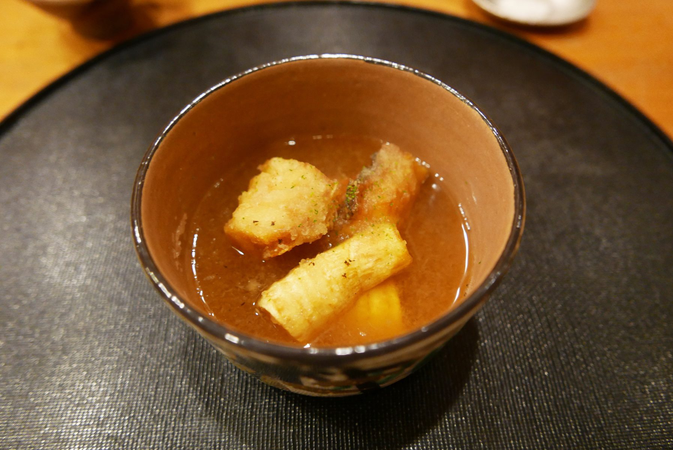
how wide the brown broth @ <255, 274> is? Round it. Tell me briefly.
Around 0.10 meters across.
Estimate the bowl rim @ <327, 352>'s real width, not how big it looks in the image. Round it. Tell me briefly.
Close to 0.10 meters.
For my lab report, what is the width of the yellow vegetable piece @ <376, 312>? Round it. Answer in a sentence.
I'd put it at 0.02 meters.
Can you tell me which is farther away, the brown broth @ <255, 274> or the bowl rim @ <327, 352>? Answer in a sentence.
The brown broth, it's more distant.
